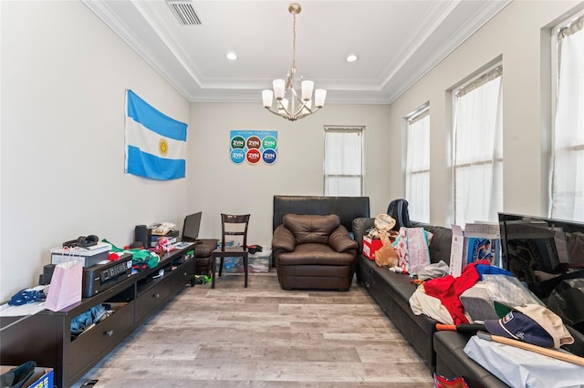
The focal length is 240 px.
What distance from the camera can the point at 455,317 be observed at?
1593mm

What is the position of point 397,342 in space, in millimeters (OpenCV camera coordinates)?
(929, 1307, 2107)

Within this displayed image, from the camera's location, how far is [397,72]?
342 centimetres

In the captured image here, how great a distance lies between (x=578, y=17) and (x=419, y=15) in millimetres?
1246

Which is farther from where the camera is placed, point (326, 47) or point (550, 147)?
point (326, 47)

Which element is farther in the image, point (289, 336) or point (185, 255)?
point (185, 255)

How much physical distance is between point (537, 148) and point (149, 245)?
12.5ft

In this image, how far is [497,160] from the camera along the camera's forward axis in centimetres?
224

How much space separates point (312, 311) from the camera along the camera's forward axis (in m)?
2.63

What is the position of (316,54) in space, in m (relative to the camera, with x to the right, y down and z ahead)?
(0.32, -1.88, 3.21)

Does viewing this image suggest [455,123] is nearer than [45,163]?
No

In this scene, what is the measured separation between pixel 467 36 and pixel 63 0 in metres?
3.65

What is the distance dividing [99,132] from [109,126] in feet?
0.52

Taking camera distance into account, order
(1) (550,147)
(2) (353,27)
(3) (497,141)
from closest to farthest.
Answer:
(1) (550,147)
(3) (497,141)
(2) (353,27)

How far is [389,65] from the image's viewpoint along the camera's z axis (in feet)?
11.4

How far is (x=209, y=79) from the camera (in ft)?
13.0

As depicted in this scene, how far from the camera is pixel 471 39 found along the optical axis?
7.95 ft

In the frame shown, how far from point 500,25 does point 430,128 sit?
1263mm

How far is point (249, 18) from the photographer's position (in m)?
2.54

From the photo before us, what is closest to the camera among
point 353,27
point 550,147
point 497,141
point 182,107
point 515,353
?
point 515,353

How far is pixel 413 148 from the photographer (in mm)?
3777

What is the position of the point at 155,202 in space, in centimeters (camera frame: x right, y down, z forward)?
(-187, 12, 327)

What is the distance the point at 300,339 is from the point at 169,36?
3.57m
